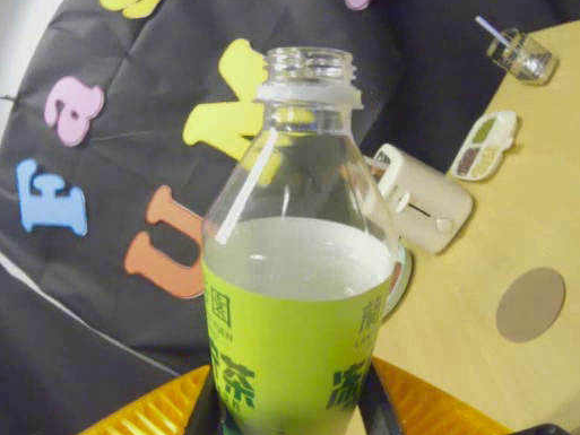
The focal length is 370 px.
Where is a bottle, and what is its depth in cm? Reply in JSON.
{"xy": [297, 243], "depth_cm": 9.3}
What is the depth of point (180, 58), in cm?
84.1
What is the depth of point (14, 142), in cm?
96.7
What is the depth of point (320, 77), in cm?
9.6
